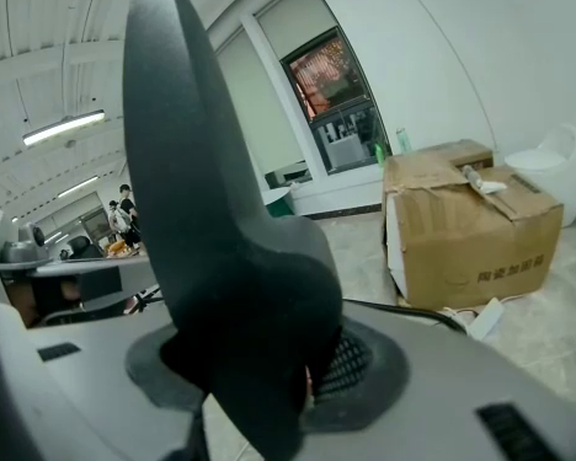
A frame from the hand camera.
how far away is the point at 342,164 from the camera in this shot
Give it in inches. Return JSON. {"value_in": 79.7}
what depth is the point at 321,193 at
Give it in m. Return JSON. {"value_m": 2.039}
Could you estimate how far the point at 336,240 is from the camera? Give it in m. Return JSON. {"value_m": 1.743}
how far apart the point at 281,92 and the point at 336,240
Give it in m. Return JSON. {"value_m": 1.595}
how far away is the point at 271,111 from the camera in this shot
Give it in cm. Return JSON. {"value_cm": 187.4}
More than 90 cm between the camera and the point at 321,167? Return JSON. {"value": true}
